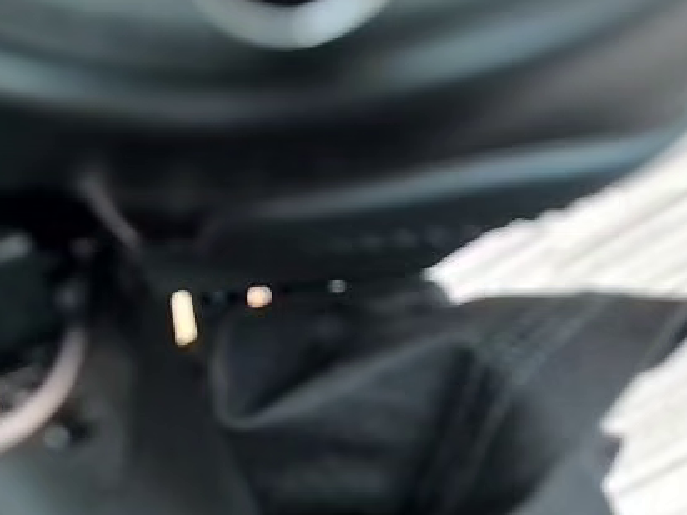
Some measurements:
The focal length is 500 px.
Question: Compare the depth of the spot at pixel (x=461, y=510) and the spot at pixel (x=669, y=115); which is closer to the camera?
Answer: spot at pixel (x=669, y=115)

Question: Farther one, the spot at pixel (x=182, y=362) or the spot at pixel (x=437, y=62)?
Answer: spot at pixel (x=182, y=362)

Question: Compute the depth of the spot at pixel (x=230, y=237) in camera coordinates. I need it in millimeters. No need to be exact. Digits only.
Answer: 70

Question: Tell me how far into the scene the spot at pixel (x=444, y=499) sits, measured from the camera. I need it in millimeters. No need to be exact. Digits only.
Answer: 100

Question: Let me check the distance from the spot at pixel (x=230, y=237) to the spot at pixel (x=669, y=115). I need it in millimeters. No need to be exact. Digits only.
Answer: 57

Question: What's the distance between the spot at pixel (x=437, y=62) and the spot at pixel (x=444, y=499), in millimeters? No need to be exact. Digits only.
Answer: 83

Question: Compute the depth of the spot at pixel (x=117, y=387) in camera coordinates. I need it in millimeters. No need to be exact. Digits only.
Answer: 60

